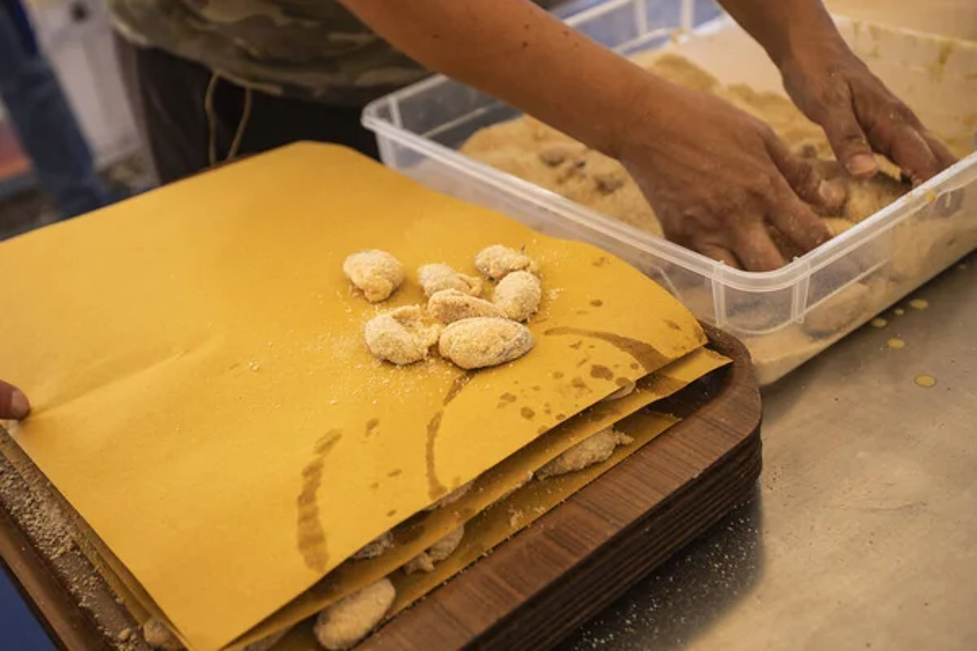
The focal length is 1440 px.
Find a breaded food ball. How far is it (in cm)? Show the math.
Pixel: (585, 453)
Edges: (536, 476), (626, 435)
Apparent span = √((626 − 536)² + (476 − 435)²) = 99 px
Actual span ≈ 5.9 cm
Distance = focal length × actual span / apparent span = 1440 × 5.9 / 99 = 85.8 cm
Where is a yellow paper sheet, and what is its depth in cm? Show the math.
Pixel: (489, 490)
Edges: (235, 646), (718, 353)
Apparent span = √((718 − 235)² + (646 − 353)²) = 565 px
Actual span ≈ 33.4 cm
Distance = focal length × actual span / apparent span = 1440 × 33.4 / 565 = 85.1 cm
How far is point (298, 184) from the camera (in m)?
1.183
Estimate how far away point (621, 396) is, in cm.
89.4
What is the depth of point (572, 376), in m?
0.896
